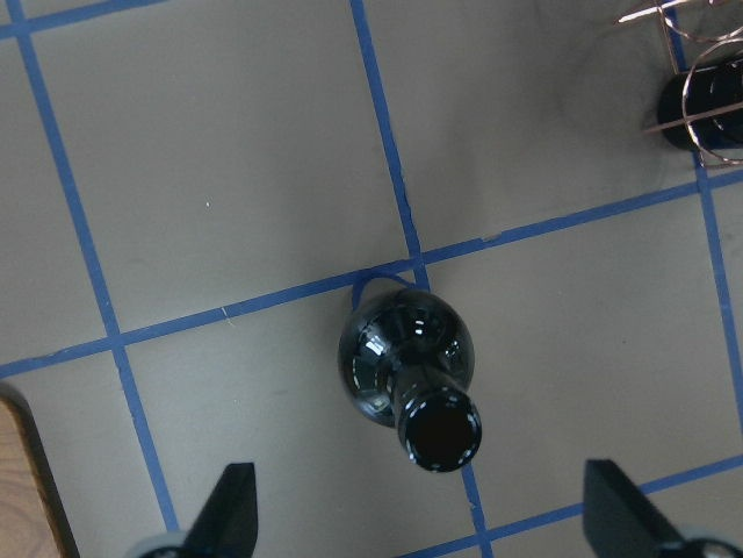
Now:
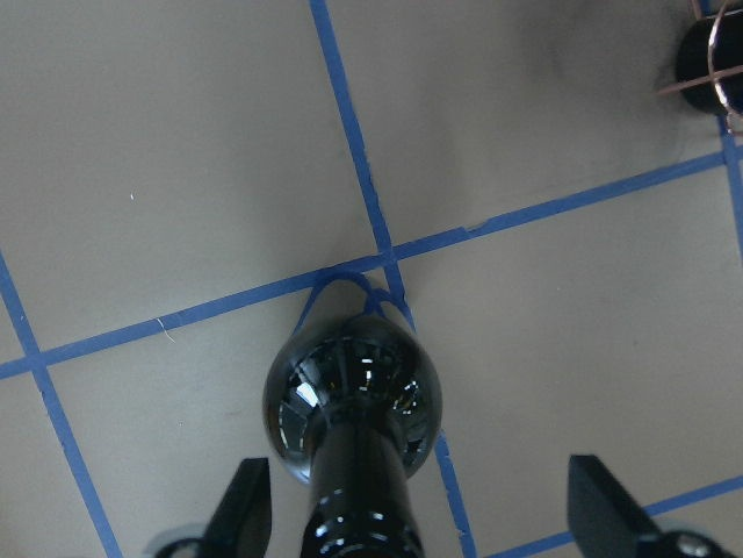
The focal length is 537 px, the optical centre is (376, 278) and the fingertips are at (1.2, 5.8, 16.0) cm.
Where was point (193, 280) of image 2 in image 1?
[254, 276]
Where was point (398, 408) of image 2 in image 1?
[447, 353]
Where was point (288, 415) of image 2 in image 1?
[360, 364]
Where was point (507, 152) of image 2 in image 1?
[519, 177]
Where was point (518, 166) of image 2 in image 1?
[527, 189]
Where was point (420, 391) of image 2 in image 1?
[459, 351]
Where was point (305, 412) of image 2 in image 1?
[374, 359]
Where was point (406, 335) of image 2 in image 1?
[448, 306]
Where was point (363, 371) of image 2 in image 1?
[417, 329]
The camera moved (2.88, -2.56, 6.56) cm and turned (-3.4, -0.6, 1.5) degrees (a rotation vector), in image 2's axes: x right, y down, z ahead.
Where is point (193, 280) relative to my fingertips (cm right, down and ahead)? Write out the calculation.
In image 1: (254, 276)
Lens distortion: small
Without the rotation = (254, 276) rotated by (3.4, 0.6, -1.5) degrees = (259, 247)
Disparity in x = 259 - 193 = 66 px
Pixels from centre = 259 - 376 = -117 px
Depth = (focal length * move right - pixels from centre * move ahead) / disparity = (537 * 2.88 - (-117) * 6.56) / 66 = (1546.56 - (-767.52)) / 66 = 2314.08 / 66 = 35.1 cm
Right of the camera = (x - centre x) * depth / focal length = (193 - 376) * 35.1 / 537 = -12.0 cm
Down from the camera = (y - centre y) * depth / focal length = (280 - 278) * 35.1 / 537 = 0.1 cm
From the fingertips = (right, down, depth) - fingertips = (-12.0, 0.1, 35.1) - (1.2, 5.8, 16.0) = (-13.2, -5.7, 19.1) cm
If I closed now, would that point be between the fingertips? no
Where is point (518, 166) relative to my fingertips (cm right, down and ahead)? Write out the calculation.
In image 1: (527, 189)
Lens distortion: small
Without the rotation = (527, 189) rotated by (3.4, 0.6, -1.5) degrees = (532, 151)
Disparity in y = 151 - 166 = -15 px
Pixels from centre = 151 - 278 = -127 px
Depth = (focal length * move down - pixels from centre * move ahead) / disparity = (537 * (-2.56) - (-127) * 6.56) / (-15) = (-1374.72 - (-833.12)) / (-15) = -541.6 / (-15) = 36.1 cm
Right of the camera = (x - centre x) * depth / focal length = (518 - 376) * 36.1 / 537 = 9.5 cm
Down from the camera = (y - centre y) * depth / focal length = (166 - 278) * 36.1 / 537 = -7.5 cm
From the fingertips = (right, down, depth) - fingertips = (9.5, -7.5, 36.1) - (1.2, 5.8, 16.0) = (8.3, -13.3, 20.1) cm
If I closed now, would that point be between the fingertips? no
